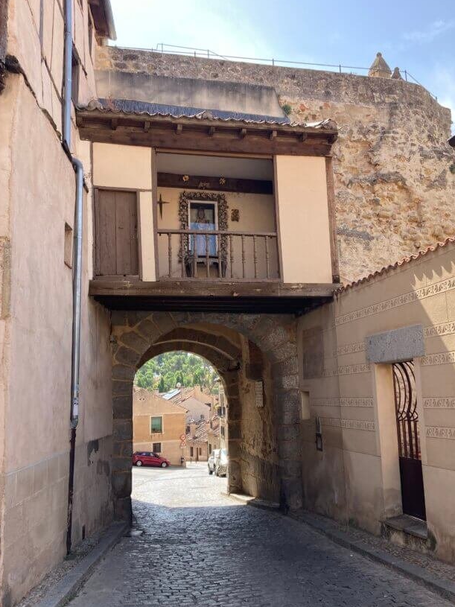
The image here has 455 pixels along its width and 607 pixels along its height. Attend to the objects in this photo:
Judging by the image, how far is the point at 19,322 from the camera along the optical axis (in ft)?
15.9

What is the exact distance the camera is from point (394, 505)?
274 inches

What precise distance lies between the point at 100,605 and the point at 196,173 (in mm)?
7154

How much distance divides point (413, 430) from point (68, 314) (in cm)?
437

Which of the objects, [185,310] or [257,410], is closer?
[185,310]

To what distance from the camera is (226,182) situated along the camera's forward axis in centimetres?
1053

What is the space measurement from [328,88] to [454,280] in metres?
10.8

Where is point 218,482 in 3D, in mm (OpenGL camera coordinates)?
(-308, -6236, -19949)

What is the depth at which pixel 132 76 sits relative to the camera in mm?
12387

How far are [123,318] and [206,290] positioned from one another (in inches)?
86.7

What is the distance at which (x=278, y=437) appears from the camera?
32.9 ft

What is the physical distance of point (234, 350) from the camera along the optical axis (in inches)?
573

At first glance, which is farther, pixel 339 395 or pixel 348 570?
pixel 339 395

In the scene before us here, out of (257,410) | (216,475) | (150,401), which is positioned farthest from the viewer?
(150,401)

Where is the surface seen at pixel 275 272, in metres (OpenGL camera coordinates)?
(0.79, 0.50, -9.28)

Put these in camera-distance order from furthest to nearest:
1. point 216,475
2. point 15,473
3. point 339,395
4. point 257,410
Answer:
point 216,475 → point 257,410 → point 339,395 → point 15,473

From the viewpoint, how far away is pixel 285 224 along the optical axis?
887cm

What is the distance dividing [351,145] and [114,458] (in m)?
9.87

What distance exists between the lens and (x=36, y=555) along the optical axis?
203 inches

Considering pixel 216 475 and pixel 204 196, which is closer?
pixel 204 196

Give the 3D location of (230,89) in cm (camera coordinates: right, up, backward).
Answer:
(7, 472, -1264)

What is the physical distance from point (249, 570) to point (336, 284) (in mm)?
4305

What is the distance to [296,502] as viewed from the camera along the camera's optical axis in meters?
9.75
